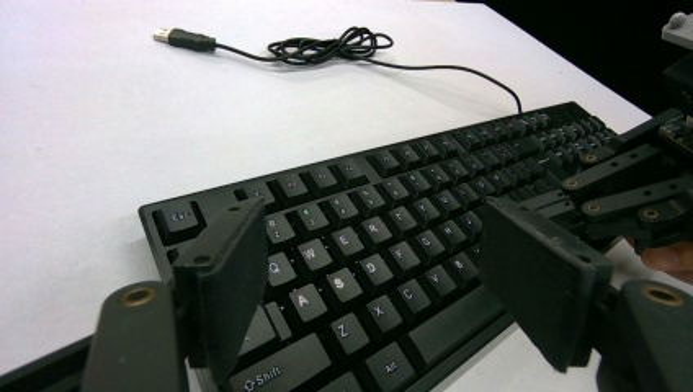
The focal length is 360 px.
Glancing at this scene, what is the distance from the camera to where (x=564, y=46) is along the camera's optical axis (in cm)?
65.6

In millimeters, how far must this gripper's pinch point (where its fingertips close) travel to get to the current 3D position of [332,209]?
74

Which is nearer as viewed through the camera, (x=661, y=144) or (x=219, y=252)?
(x=219, y=252)

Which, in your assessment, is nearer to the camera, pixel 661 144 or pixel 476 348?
pixel 476 348

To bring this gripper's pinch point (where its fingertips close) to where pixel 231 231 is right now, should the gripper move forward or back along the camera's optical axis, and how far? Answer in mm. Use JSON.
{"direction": "back", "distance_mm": 32}

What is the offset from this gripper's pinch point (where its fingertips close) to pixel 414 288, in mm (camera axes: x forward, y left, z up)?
(56, -23, -37)

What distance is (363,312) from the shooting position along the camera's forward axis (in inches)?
6.17

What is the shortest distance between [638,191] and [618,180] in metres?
0.016

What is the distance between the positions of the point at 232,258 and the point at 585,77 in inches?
24.02

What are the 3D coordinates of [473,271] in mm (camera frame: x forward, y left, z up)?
(187, -67, -40)

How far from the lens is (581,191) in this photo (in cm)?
19.6

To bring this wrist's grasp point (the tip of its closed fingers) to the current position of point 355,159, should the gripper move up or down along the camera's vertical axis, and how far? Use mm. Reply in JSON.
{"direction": "up", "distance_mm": 30}

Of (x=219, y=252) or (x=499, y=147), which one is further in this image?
(x=499, y=147)

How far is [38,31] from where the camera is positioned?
24.6cm

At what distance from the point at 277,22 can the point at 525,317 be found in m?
0.359

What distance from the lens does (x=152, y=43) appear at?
275 millimetres

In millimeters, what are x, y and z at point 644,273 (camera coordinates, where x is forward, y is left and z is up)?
(260, -221, -57)

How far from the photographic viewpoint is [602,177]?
0.622 feet

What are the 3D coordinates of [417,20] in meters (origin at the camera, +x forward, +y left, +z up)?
(0.473, -0.095, 0.236)

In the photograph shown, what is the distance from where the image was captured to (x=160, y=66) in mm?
259

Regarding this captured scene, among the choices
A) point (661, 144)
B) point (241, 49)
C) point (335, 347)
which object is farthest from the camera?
point (241, 49)

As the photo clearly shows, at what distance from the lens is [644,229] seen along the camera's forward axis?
6.73 inches

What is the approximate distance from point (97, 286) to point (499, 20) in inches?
25.67

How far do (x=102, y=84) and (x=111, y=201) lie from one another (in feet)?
0.333

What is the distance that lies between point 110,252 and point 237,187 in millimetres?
64

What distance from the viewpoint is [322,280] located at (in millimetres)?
161

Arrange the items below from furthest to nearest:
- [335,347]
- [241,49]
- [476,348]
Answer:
[241,49]
[476,348]
[335,347]
